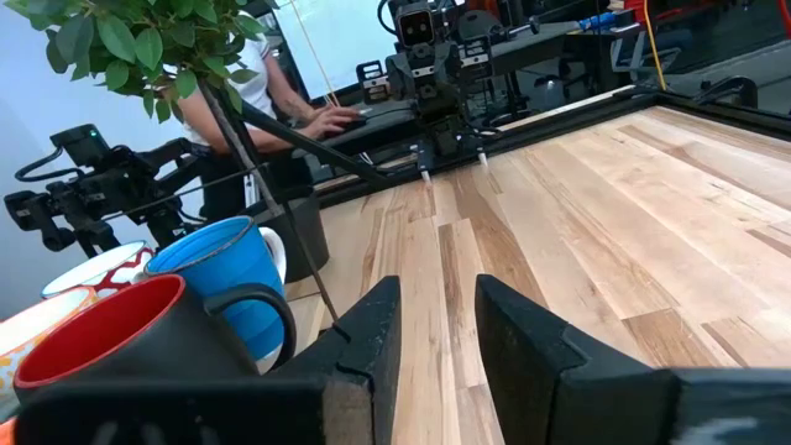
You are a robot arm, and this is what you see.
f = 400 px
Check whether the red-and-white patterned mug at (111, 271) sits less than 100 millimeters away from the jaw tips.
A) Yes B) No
B)
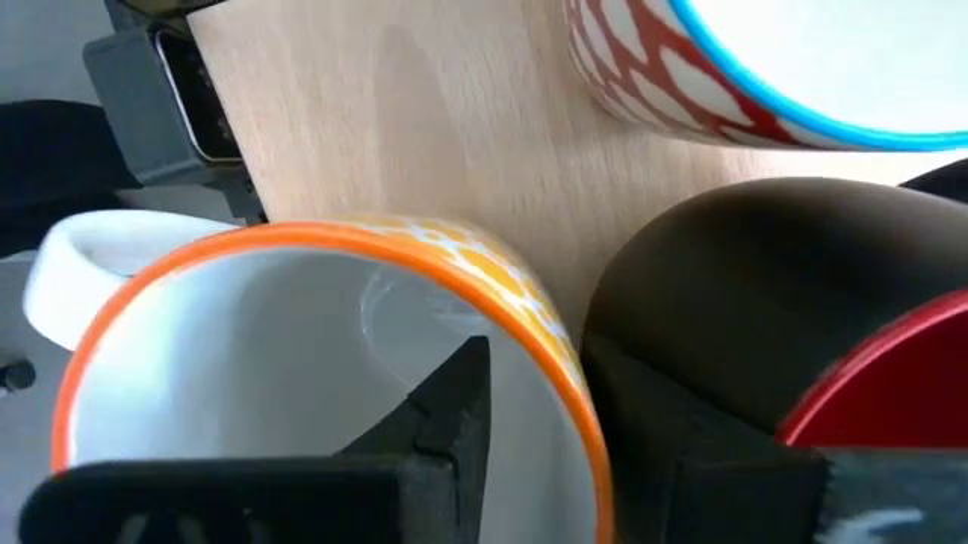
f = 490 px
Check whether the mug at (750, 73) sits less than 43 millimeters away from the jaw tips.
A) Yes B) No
B)
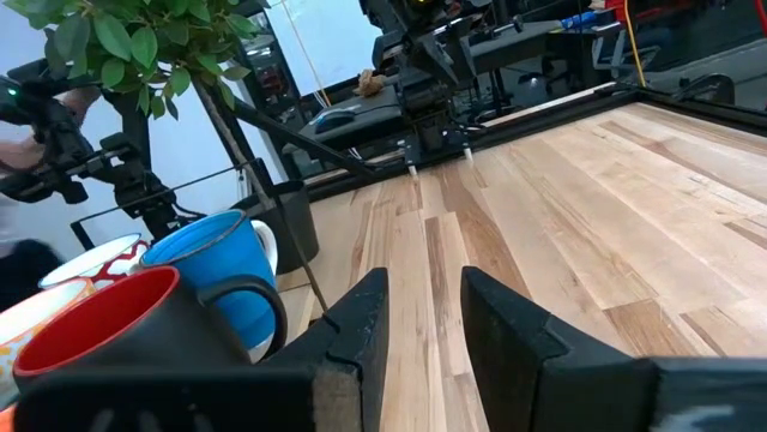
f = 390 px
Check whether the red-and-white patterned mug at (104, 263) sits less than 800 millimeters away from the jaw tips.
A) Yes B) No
A)
